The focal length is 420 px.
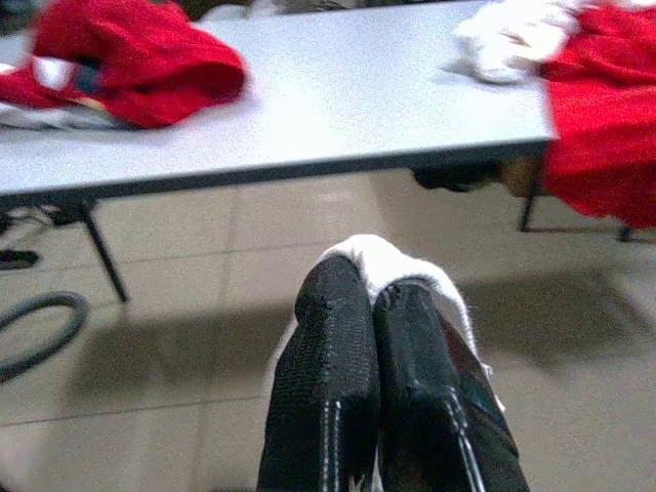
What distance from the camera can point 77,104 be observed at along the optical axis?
1.314 ft

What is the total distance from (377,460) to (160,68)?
424 millimetres

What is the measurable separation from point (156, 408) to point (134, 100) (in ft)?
2.522

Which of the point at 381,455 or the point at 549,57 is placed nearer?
the point at 381,455

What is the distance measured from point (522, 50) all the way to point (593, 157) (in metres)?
0.179

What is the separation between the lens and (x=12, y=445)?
34.07 inches

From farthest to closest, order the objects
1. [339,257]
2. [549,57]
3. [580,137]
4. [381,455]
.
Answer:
[549,57] > [580,137] > [339,257] > [381,455]

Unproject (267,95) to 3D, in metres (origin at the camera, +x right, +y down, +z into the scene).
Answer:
(-0.068, -0.161, 0.445)

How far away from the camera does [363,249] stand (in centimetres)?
9.5

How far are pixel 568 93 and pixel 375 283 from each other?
41.1 centimetres

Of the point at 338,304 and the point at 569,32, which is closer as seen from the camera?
the point at 338,304

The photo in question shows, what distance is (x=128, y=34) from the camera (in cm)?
38.4

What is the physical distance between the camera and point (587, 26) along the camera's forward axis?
1.552 ft

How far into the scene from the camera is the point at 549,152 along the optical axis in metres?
0.351

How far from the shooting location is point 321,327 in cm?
6.7

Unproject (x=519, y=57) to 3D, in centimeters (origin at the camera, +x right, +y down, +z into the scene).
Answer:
(20.4, -20.3, 44.4)

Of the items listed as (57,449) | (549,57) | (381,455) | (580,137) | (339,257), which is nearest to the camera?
(381,455)

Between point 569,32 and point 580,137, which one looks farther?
point 569,32

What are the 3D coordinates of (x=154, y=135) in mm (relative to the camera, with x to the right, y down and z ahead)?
(-166, -104, 389)

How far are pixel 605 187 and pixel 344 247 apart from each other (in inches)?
14.29

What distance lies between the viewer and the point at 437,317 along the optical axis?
0.071 meters

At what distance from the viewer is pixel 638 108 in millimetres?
338

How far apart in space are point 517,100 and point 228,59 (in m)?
0.298
